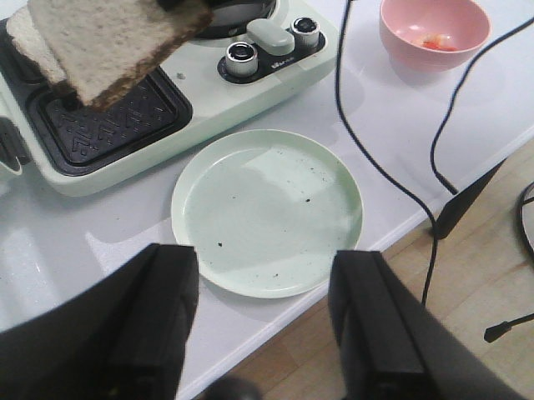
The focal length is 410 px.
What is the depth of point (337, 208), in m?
0.41
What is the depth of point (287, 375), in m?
1.04
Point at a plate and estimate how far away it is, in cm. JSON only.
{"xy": [265, 206], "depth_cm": 41.1}
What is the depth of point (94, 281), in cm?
37.0
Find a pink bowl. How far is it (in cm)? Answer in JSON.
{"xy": [451, 27], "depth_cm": 54.3}
